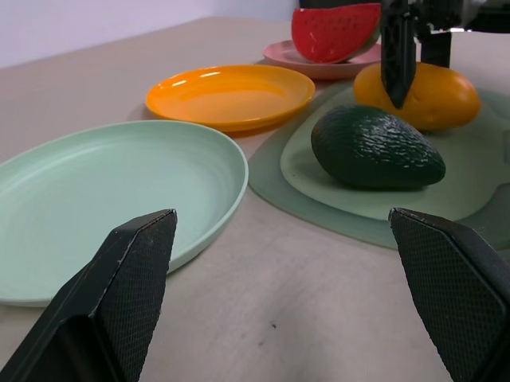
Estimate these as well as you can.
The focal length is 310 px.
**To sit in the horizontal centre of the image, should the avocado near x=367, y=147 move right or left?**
Left

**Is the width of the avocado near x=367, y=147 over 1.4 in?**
Yep

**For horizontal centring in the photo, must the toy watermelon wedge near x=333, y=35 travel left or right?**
Left

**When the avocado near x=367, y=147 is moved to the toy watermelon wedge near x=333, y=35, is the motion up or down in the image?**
Up

